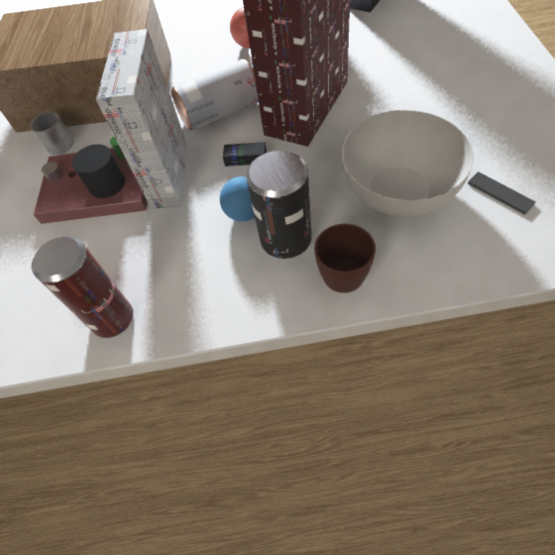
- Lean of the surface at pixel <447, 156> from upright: 32°
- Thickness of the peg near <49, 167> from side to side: 2.3cm
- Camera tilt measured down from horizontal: 58°
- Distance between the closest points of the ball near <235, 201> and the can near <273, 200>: 1.0cm
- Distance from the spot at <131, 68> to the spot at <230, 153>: 18.1cm
